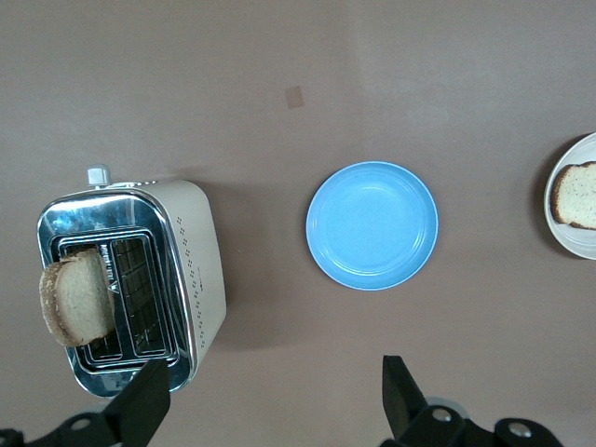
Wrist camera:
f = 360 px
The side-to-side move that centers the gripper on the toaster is 152 millimeters left.
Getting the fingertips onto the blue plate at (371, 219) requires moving 118 millimeters right, 40 millimeters up and 399 millimeters forward.
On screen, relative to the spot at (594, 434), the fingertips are higher.
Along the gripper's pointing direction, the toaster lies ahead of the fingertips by 227 millimeters.
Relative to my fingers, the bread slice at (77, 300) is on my left.
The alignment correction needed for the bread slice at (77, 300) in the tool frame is 226 millimeters left and 34 millimeters down.
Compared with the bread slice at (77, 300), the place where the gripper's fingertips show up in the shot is lower.
